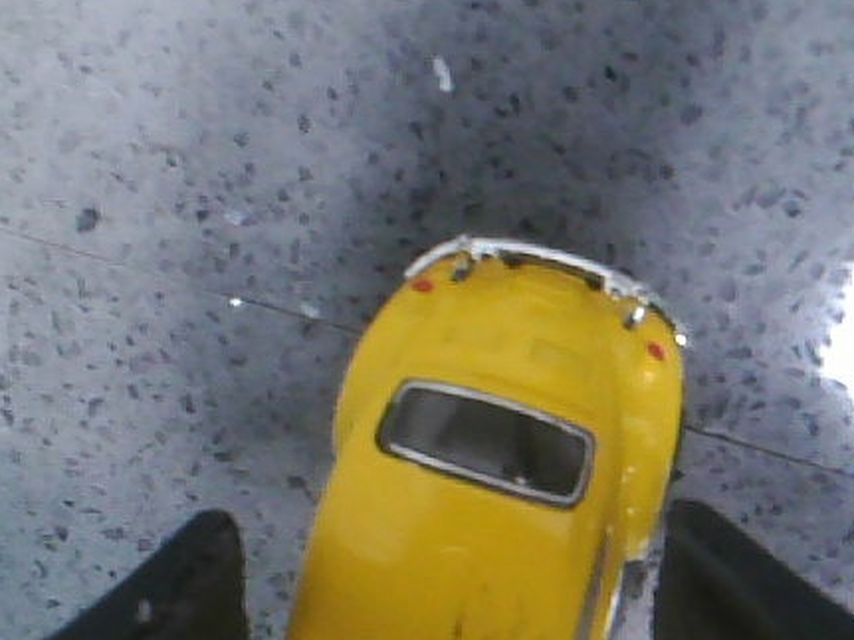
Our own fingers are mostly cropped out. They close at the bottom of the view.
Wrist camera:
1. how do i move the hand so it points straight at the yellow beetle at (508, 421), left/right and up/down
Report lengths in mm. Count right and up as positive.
8, 24
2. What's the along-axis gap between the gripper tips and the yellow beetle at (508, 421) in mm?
6
